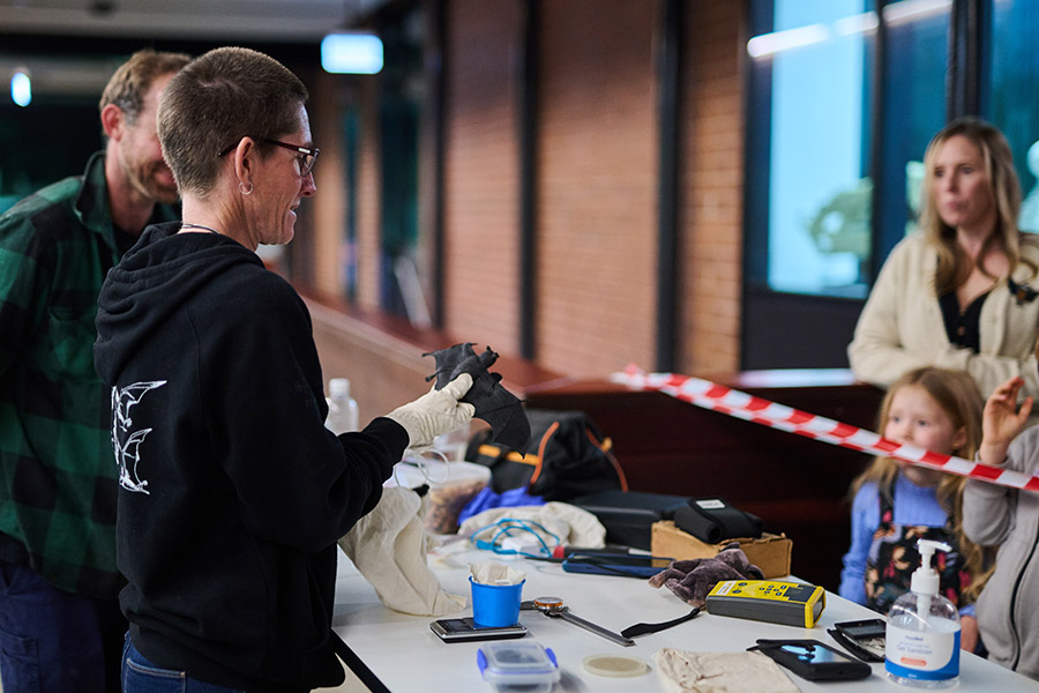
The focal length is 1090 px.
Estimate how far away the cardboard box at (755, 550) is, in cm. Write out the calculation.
Edges: (651, 541), (791, 558)
Actual size ≈ 29.0 cm
Size in pixels = √((791 − 651)² + (558 − 541)²) = 141 px
Distance from the camera = focal length × actual size / size in pixels = 1090 × 29.0 / 141 = 224.2 cm
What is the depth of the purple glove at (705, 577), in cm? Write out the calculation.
Edges: (650, 585), (739, 546)
Actual size ≈ 17.9 cm
Size in pixels = √((739 − 650)² + (585 − 546)²) = 97 px
Distance from the camera = focal length × actual size / size in pixels = 1090 × 17.9 / 97 = 201.1 cm
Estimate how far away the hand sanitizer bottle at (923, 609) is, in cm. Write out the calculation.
Edges: (928, 540), (920, 687)
Actual size ≈ 21.2 cm
Size in pixels = √((928 − 920)² + (687 − 540)²) = 147 px
Distance from the camera = focal length × actual size / size in pixels = 1090 × 21.2 / 147 = 157.2 cm
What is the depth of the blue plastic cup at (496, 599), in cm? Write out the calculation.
Edges: (468, 580), (525, 580)
Actual size ≈ 9.3 cm
Size in pixels = 525 − 468 = 57 px
Distance from the camera = focal length × actual size / size in pixels = 1090 × 9.3 / 57 = 177.8 cm
